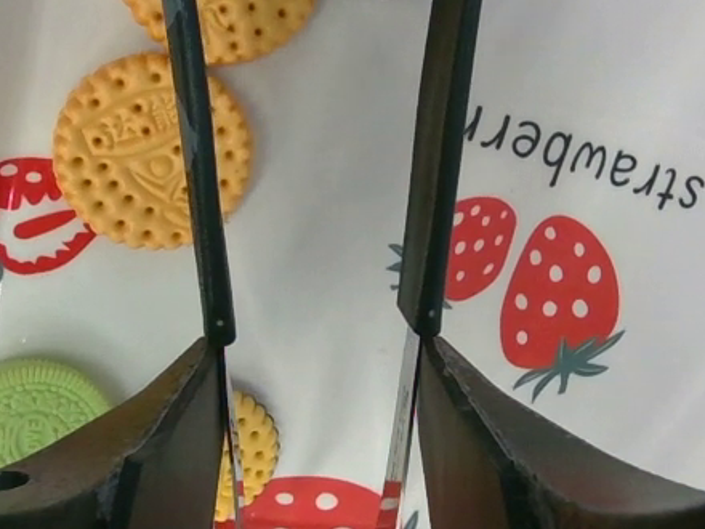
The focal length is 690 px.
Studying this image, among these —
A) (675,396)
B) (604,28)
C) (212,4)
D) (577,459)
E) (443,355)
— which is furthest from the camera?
(675,396)

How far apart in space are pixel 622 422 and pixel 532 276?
7.7 centimetres

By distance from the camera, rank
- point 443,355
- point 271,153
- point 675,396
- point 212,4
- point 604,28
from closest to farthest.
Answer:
point 443,355, point 212,4, point 271,153, point 604,28, point 675,396

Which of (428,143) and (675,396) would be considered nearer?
(428,143)

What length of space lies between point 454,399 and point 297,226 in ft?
0.326

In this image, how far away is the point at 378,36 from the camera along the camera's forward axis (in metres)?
0.187

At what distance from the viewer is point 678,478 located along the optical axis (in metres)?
0.279

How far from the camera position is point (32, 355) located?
0.183 m

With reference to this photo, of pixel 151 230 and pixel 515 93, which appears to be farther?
pixel 515 93

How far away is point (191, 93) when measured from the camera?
11.8cm

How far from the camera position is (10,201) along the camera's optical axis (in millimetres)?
170

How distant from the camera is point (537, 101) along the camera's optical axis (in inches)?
8.20

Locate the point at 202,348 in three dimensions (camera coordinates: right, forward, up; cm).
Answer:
(-2.9, 13.1, -1.6)

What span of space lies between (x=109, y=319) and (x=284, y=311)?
49 mm

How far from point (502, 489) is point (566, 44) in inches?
6.41

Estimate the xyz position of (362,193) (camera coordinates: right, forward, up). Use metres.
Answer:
(0.003, 0.200, 0.020)

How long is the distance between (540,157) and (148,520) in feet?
0.557

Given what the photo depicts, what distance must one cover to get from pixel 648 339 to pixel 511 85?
4.32 inches

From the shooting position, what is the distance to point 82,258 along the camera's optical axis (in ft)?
0.591

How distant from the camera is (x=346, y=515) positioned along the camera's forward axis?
0.234 metres

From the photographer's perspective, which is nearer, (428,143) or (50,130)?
(428,143)

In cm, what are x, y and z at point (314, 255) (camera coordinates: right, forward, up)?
(-1.1, 20.1, 0.3)

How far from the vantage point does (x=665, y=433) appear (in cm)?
26.9
